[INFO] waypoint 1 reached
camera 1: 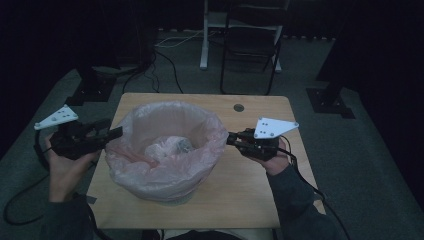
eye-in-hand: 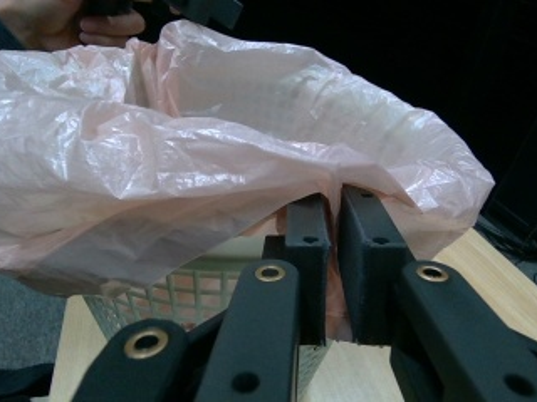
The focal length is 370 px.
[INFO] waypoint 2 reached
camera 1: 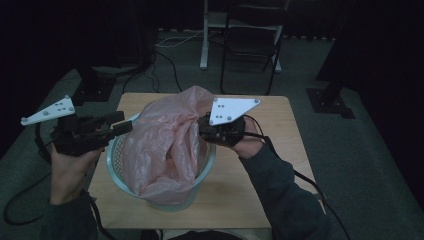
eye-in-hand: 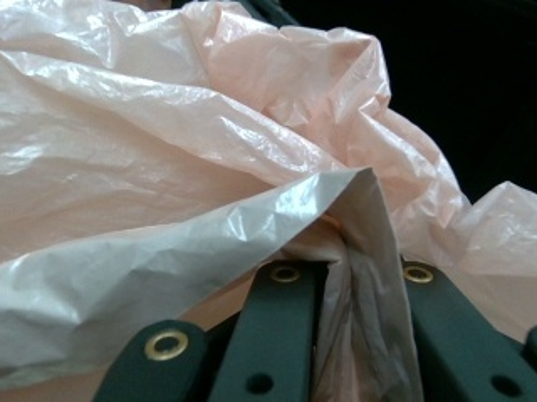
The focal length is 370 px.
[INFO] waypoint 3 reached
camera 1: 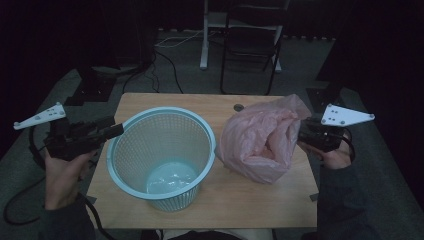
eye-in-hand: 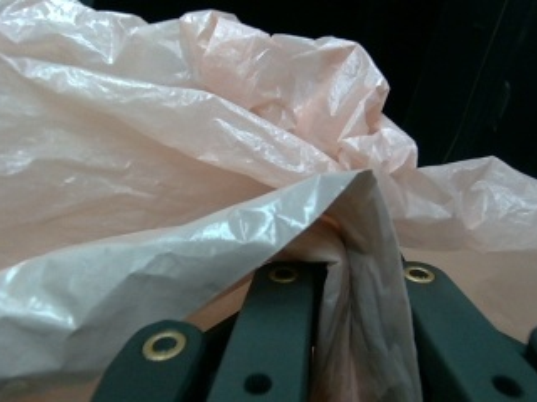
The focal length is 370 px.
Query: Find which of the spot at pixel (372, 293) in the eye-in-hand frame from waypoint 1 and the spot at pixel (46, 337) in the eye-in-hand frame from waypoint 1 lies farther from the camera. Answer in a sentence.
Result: Depth comparison of the spot at pixel (372, 293) in the eye-in-hand frame from waypoint 1 and the spot at pixel (46, 337) in the eye-in-hand frame from waypoint 1: the farther is the spot at pixel (46, 337) in the eye-in-hand frame from waypoint 1.
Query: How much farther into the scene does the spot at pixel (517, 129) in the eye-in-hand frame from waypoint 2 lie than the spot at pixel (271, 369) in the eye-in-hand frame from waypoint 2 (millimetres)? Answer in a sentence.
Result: The additional distance from the camera to the spot at pixel (517, 129) in the eye-in-hand frame from waypoint 2, beyond the spot at pixel (271, 369) in the eye-in-hand frame from waypoint 2, is 1172 millimetres.
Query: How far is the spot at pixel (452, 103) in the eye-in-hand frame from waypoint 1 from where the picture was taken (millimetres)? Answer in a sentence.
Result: The spot at pixel (452, 103) in the eye-in-hand frame from waypoint 1 sits 1412 millimetres from the camera.
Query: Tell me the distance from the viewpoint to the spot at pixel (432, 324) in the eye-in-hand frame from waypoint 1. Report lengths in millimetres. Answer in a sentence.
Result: From where the picture was taken, the spot at pixel (432, 324) in the eye-in-hand frame from waypoint 1 is about 57 millimetres away.
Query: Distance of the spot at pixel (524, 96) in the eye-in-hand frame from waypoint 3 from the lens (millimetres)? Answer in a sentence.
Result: The spot at pixel (524, 96) in the eye-in-hand frame from waypoint 3 is at a depth of 1461 millimetres.
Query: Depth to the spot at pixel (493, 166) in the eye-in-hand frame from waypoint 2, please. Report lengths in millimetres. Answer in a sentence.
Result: The spot at pixel (493, 166) in the eye-in-hand frame from waypoint 2 sits 1312 millimetres from the camera.
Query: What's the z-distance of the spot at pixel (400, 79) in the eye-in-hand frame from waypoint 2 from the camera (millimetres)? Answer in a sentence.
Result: The estimated depth of the spot at pixel (400, 79) in the eye-in-hand frame from waypoint 2 from the camera is 1225 millimetres.
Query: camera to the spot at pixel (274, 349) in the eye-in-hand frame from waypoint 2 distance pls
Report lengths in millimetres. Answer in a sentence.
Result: The spot at pixel (274, 349) in the eye-in-hand frame from waypoint 2 appears at a camera distance of 58 millimetres.
